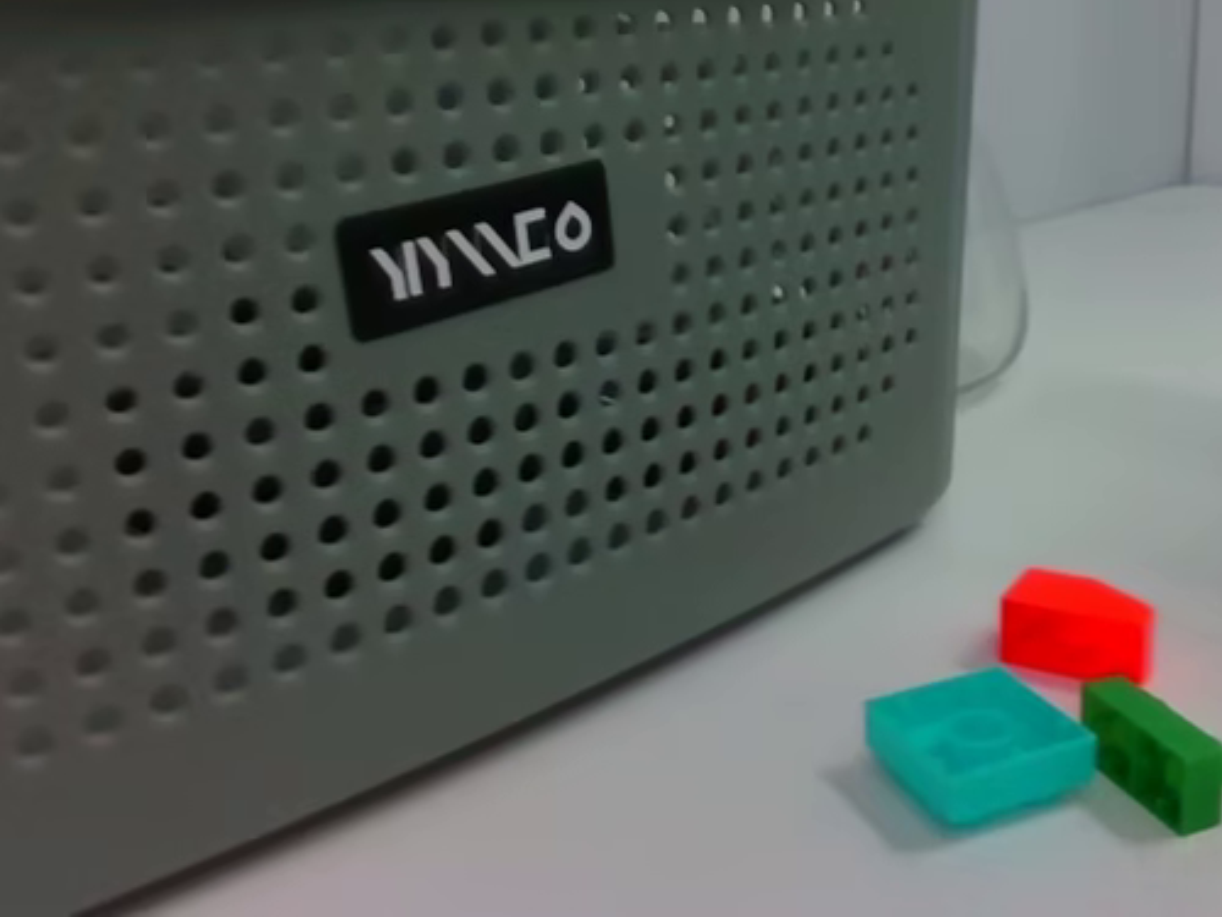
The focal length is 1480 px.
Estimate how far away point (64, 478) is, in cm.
22.8
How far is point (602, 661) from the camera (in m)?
0.311
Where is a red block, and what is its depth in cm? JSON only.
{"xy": [1066, 624], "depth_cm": 32.5}
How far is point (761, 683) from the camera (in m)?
0.329
